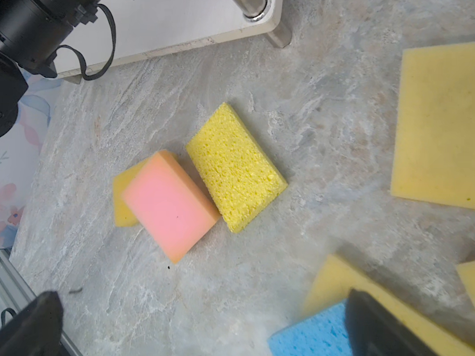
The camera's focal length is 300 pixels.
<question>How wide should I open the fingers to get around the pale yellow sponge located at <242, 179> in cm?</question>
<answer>About 7.6 centimeters</answer>
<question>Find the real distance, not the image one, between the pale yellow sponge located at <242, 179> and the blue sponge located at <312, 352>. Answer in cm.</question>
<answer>About 15.3 centimeters</answer>
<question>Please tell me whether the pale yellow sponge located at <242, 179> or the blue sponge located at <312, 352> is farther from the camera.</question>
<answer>The pale yellow sponge</answer>
